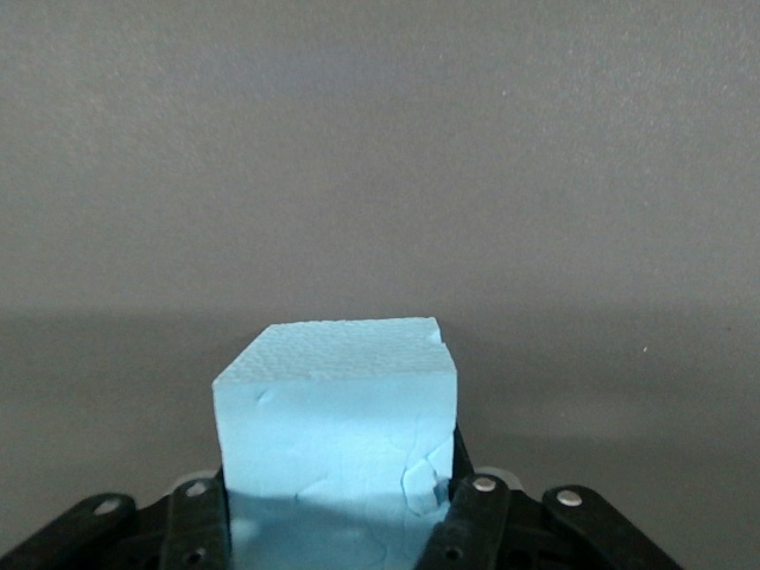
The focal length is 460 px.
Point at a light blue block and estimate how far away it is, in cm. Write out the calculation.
Position in the image: (336, 412)
Edges: (221, 444), (451, 444)
Size in pixels = 451 - 221 = 230 px
True size ~ 5.9 cm
Depth = focal length * true size / size in pixels = 460 * 5.9 / 230 = 11.8 cm
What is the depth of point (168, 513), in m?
0.10
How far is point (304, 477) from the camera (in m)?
0.12
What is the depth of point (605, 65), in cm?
15.2
